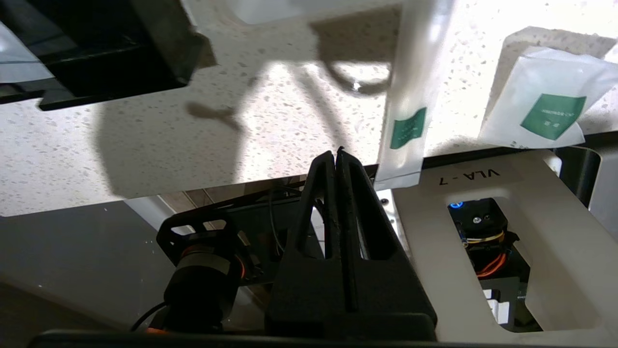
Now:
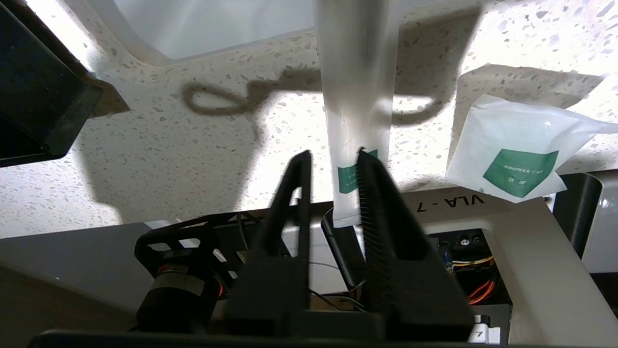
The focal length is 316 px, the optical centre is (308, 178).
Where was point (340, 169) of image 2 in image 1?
[396, 122]
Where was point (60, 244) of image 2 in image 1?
[48, 250]
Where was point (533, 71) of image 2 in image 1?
[564, 33]
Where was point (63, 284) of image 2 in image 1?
[46, 295]
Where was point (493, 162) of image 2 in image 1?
[533, 108]
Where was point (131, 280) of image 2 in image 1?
[121, 289]
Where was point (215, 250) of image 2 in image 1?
[240, 232]
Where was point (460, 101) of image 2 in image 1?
[502, 61]
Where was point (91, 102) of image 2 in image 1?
[198, 48]
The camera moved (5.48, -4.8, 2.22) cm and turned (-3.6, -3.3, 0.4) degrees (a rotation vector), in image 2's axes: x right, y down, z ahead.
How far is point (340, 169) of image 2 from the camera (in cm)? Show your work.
Match in image 1: (396, 122)
Lens distortion: small
Corrected for the turn = (396, 122) rotated by (3.6, 3.3, -0.4) degrees = (417, 99)
Parallax in x = 417 − 340 = 77 px
Pixels from centre = 417 − 308 = 109 px
Depth = (focal length × move right − pixels from centre × move ahead) / parallax = (316 × 5.48 − 109 × 2.22) / 77 = (1731.68 − 241.98) / 77 = 1489.7 / 77 = 19.3 cm
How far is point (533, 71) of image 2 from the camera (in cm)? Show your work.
Match in image 1: (564, 33)
Lens distortion: small
Corrected for the turn = (564, 33) rotated by (3.6, 3.3, -0.4) degrees = (604, -2)
Parallax in y = -2 − 71 = -73 px
Pixels from centre = -2 − 178 = -180 px
Depth = (focal length × move down − pixels from centre × move ahead) / parallax = (316 × (-4.8) − (-180) × 2.22) / (-73) = (-1516.8 − (-399.6)) / (-73) = -1117.2 / (-73) = 15.3 cm
